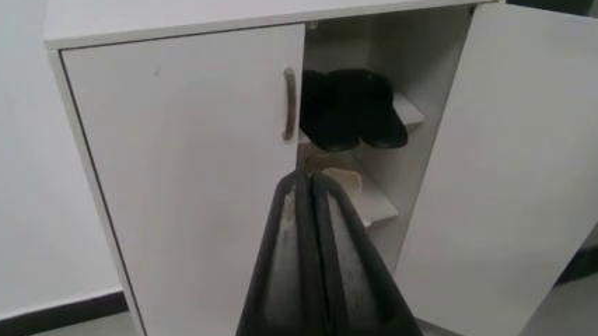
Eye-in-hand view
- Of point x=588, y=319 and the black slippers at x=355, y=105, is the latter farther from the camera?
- no
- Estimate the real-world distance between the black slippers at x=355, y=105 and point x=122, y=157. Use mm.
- Approximately 372 millimetres.
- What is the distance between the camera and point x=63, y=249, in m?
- Roughly 0.885 metres from the viewpoint.
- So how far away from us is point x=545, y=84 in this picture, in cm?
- Its depth is about 59.6 centimetres.
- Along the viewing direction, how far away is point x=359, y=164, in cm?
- Maybe 98.6 centimetres.
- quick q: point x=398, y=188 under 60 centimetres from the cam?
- no
